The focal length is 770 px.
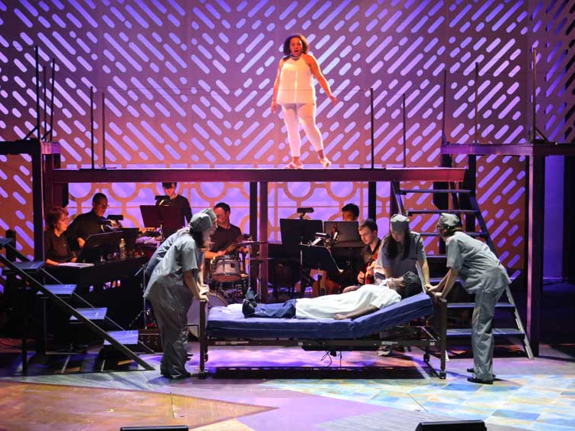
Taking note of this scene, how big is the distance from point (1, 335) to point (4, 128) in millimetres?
3943

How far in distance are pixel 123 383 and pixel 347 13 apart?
7.00m

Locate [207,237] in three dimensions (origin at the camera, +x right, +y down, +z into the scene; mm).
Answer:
(-710, 196, 6787)

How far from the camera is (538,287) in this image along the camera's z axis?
7.89m

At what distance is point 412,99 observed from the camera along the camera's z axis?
1155cm

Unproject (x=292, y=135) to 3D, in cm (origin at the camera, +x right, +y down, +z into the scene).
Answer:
(6, -97, 935)

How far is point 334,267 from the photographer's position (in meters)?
8.43

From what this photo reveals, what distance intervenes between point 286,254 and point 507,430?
4809 mm

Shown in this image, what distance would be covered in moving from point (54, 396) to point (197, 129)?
6.09 meters

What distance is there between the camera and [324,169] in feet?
30.8

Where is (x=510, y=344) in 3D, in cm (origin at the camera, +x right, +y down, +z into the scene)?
(236, 137, 826)

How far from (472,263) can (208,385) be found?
100 inches

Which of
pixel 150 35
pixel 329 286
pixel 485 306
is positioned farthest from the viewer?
pixel 150 35

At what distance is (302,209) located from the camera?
986 cm

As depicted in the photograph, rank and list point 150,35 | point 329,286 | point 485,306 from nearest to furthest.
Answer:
point 485,306 < point 329,286 < point 150,35

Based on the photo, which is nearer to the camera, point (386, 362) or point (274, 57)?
point (386, 362)

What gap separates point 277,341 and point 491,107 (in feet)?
20.9

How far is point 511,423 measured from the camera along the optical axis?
18.1 feet

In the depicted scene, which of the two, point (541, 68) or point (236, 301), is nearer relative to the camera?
point (236, 301)

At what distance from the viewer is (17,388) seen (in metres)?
6.33

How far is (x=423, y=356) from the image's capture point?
751 centimetres

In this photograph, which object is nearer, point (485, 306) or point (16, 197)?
point (485, 306)

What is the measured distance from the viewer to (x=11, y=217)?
445 inches
